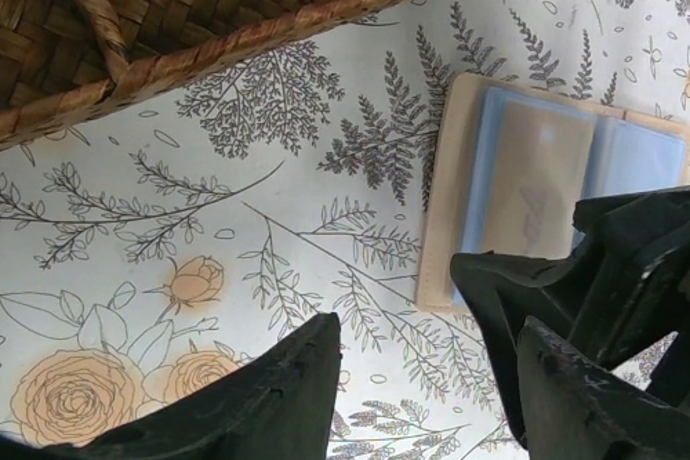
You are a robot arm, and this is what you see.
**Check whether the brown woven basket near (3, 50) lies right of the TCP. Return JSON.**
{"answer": false}

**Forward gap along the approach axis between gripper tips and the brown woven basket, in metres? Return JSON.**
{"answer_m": 0.076}

